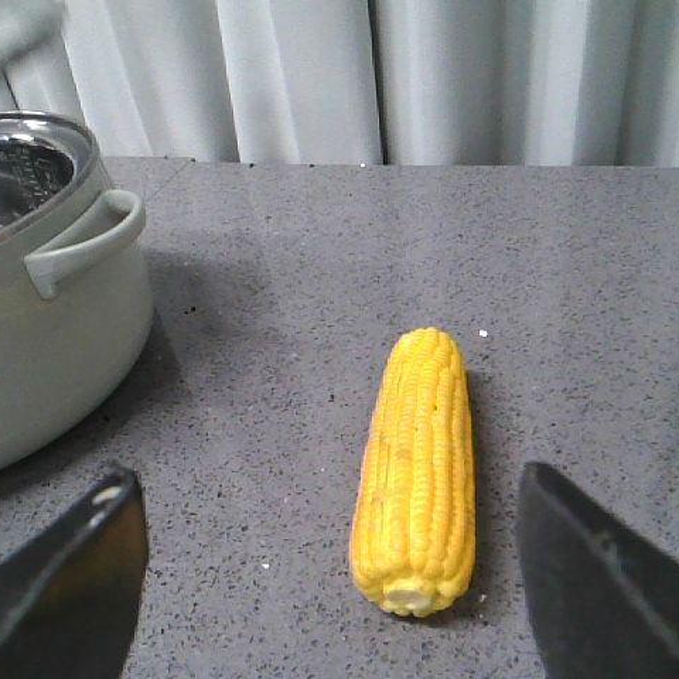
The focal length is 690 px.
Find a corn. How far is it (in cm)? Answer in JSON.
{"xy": [412, 534], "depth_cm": 27.1}
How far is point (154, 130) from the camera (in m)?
0.742
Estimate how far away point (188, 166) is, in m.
0.712
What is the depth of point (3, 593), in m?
0.079
